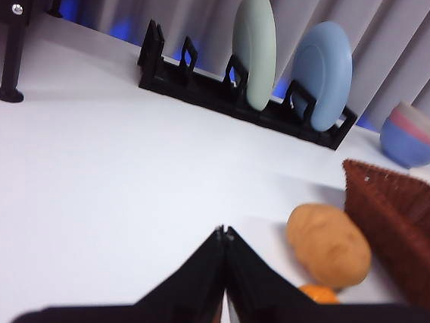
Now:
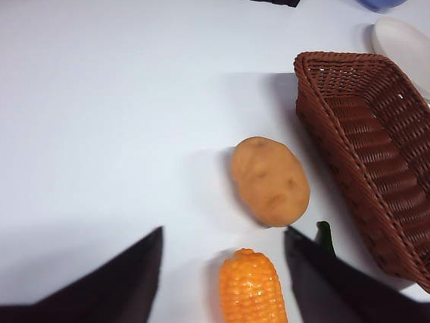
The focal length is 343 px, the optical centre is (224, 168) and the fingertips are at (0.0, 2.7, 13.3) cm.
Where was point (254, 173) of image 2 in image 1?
[313, 224]
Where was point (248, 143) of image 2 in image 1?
[306, 205]
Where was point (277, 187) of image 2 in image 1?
[338, 236]
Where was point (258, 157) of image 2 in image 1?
[317, 211]
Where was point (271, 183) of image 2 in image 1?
[331, 231]
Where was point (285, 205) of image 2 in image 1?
[347, 256]
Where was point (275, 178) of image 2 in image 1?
[335, 229]
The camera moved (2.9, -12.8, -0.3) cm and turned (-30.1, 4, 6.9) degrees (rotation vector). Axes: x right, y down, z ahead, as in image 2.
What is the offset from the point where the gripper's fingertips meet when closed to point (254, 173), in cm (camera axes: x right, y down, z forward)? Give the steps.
Match in image 1: (313, 224)
Lens distortion: small
Corrected for the turn = (313, 224) rotated by (30.1, -4, -6.9) degrees = (287, 28)
Shift in y = 28 - 173 = -145 px
Pixels from centre = 28 - 168 = -140 px
Depth = (focal length · move down - pixels from centre · move ahead) / shift = (343 · (-12.8) - (-140) · (-0.3)) / (-145) = (-4390.4 - 42) / (-145) = -4432.4 / (-145) = 30.6 cm
Right of the camera = (x - centre x) · depth / focal length = (254 - 224) · 30.6 / 343 = 2.7 cm
Down from the camera = (y - centre y) · depth / focal length = (173 - 168) · 30.6 / 343 = 0.4 cm
Offset = (right, down, depth) - fingertips = (2.7, 0.4, 30.6) - (0.0, 2.7, 13.3) = (2.7, -2.3, 17.3) cm
Between the fingers? no
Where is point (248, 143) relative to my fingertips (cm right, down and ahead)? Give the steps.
Match in image 1: (306, 205)
Lens distortion: small
Corrected for the turn = (306, 205) rotated by (30.1, -4, -6.9) degrees = (280, 7)
Shift in y = 7 - 143 = -136 px
Pixels from centre = 7 - 168 = -161 px
Depth = (focal length · move down - pixels from centre · move ahead) / shift = (343 · (-12.8) - (-161) · (-0.3)) / (-136) = (-4390.4 - 48.3) / (-136) = -4438.7 / (-136) = 32.6 cm
Right of the camera = (x - centre x) · depth / focal length = (248 - 224) · 32.6 / 343 = 2.3 cm
Down from the camera = (y - centre y) · depth / focal length = (143 - 168) · 32.6 / 343 = -2.4 cm
Offset = (right, down, depth) - fingertips = (2.3, -2.4, 32.6) - (0.0, 2.7, 13.3) = (2.3, -5.1, 19.3) cm
Between the fingers? no
